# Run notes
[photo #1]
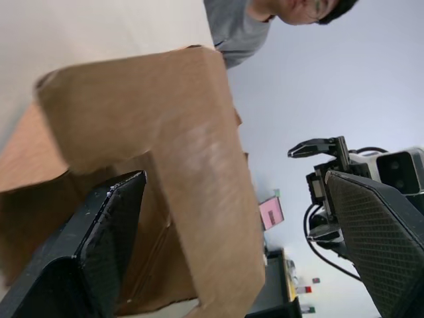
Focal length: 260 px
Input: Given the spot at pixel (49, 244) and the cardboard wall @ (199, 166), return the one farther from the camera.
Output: I think the cardboard wall @ (199, 166).
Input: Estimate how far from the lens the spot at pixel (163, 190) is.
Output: 0.080 m.
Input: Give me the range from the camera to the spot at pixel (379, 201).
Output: About 0.070 m from the camera.
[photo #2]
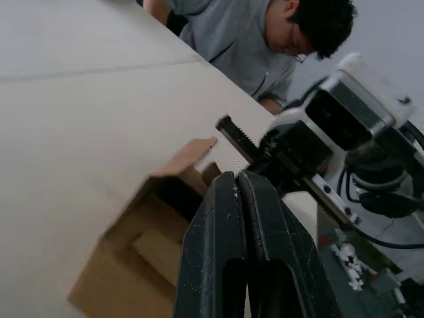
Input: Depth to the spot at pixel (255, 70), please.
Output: Somewhere near 0.938 m.
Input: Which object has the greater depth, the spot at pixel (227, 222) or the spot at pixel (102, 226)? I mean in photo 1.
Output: That would be the spot at pixel (227, 222).
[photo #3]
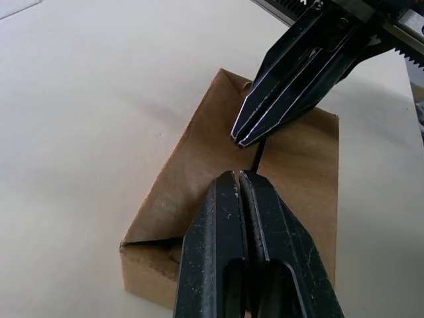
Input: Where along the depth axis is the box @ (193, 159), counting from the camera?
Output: It's roughly 0.103 m from the lens.
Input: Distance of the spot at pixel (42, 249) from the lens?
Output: It's 0.113 m away.
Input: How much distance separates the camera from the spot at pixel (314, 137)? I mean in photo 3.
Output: Roughly 0.117 m.
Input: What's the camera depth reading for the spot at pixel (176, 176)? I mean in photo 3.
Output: Estimated at 0.097 m.
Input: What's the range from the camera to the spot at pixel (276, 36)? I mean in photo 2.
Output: The spot at pixel (276, 36) sits about 0.871 m away.
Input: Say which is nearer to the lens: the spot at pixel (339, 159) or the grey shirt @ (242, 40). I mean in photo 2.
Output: That's the spot at pixel (339, 159).
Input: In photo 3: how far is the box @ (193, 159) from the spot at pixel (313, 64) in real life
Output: About 0.065 m.
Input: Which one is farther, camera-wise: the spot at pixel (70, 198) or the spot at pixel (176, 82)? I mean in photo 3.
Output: Farther: the spot at pixel (176, 82)
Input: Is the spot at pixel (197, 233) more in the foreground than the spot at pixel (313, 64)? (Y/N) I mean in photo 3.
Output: Y
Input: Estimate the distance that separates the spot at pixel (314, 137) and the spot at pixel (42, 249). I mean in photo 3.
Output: Straight line: 0.131 m.
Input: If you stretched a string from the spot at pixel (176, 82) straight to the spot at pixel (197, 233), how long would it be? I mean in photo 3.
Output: approx 0.163 m
